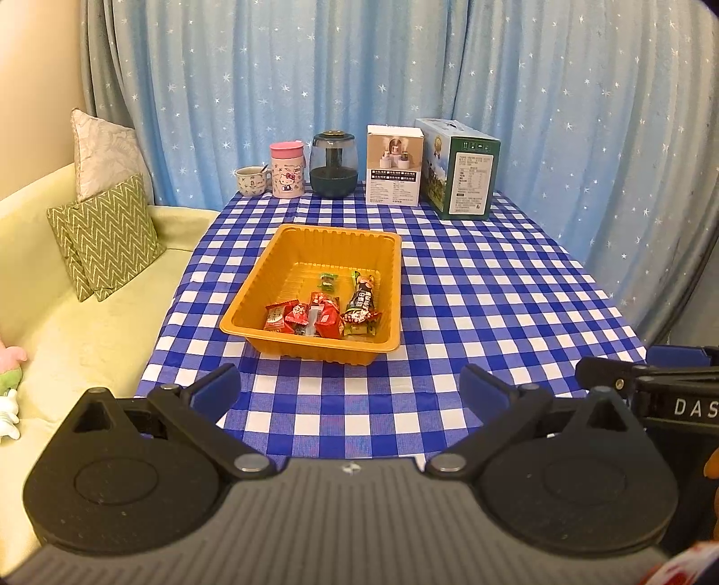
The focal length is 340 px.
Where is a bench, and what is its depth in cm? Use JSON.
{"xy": [494, 288], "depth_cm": 56.5}
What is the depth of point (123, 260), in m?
1.076
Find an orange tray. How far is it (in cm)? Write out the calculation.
Location: (252, 293)
Edges: (241, 287), (400, 301)
Size in the image = √((400 − 241)² + (301 − 287)²) = 160 px
Physical size ≈ 21.6 cm
Distance = focal length × physical size ÷ size in the image = 340 × 21.6 ÷ 160 = 45.9 cm
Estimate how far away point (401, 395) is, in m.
0.390
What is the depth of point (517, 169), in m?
0.977
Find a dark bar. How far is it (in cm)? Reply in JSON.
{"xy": [362, 302], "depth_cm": 49.9}
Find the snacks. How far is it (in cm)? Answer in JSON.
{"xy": [324, 313], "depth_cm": 45.6}
